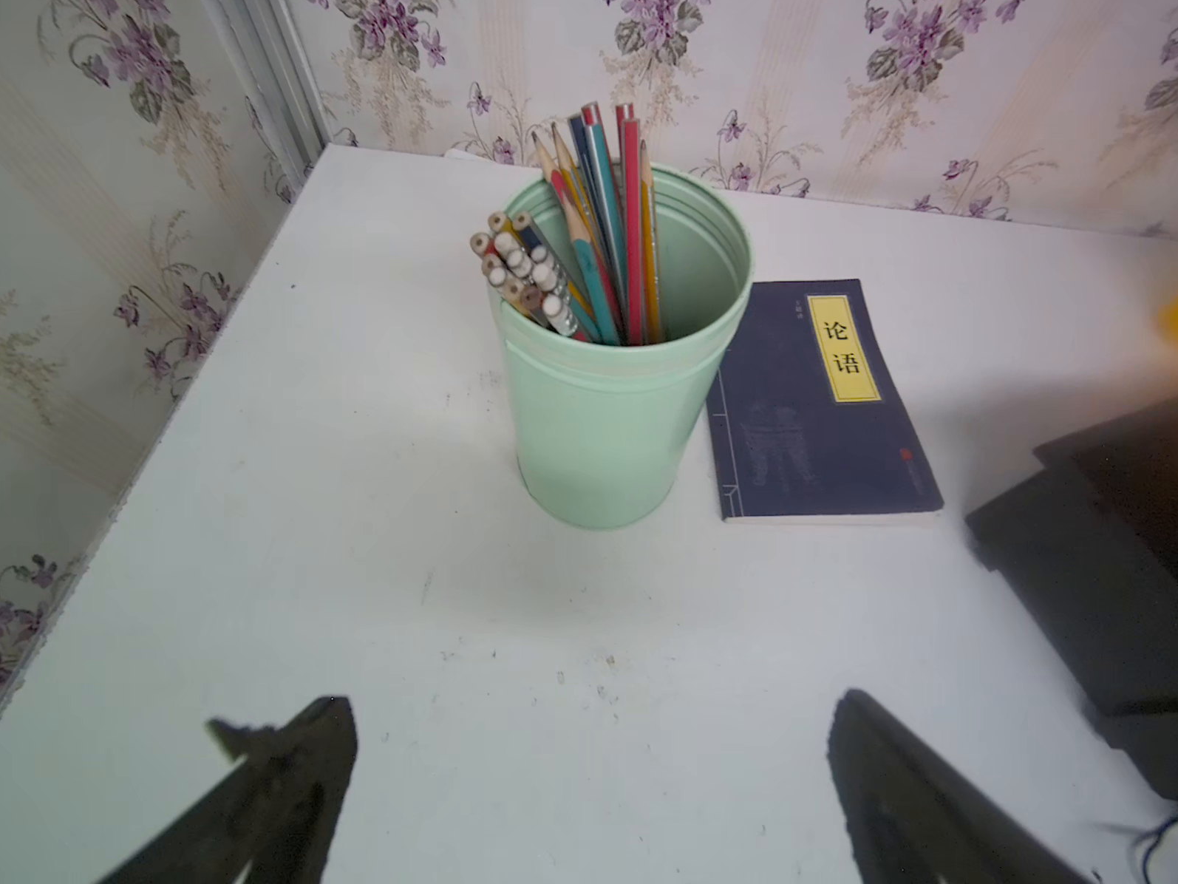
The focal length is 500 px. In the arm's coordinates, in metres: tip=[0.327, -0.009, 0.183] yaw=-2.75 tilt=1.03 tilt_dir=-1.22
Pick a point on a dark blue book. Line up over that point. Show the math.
Dark blue book: pixel (816, 445)
Spot straight below the gripper: (572, 745)
Gap right in the image ≈ 0.154 m
Gap up in the image ≈ 0.155 m
Image right, in the arm's axes = (cos(yaw), sin(yaw)) = (cos(-2.75), sin(-2.75)) = (-0.924, -0.382)
Image up, in the arm's axes = (-sin(yaw), cos(yaw)) = (0.382, -0.924)
Move = gap right · image right + gap up · image up = 0.154 · (-0.924, -0.382) + 0.155 · (0.382, -0.924) = (-0.083, -0.202) m
Goal = tip + move = (0.327, -0.009) + (-0.083, -0.202) = (0.244, -0.211) m
Distance to move = √((-0.083)² + (-0.202)²) = 0.218 m
Already lined up (within 0.02 m)? 0.218 ≥ 0.02, so no
